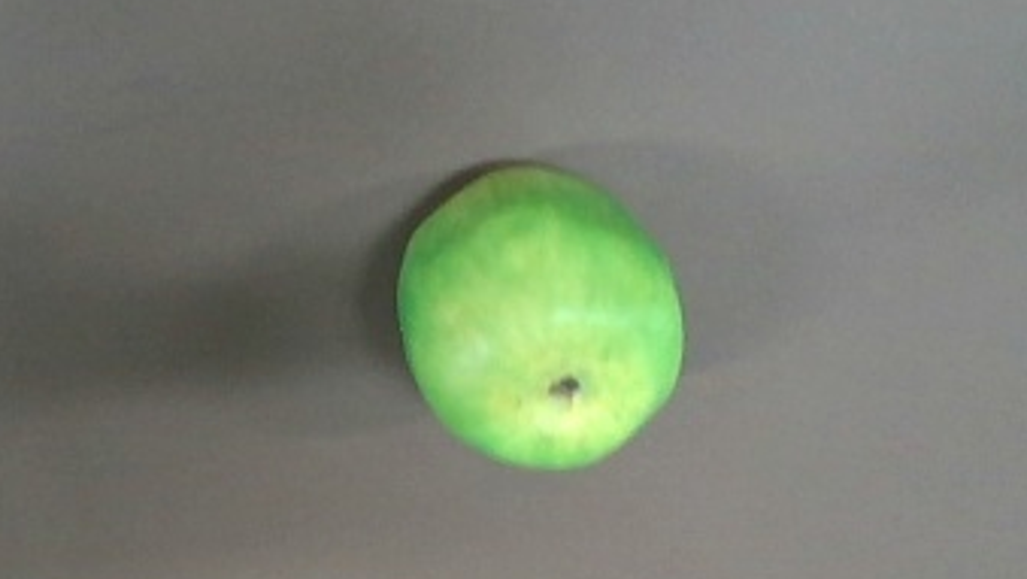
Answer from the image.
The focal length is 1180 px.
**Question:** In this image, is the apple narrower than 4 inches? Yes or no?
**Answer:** yes

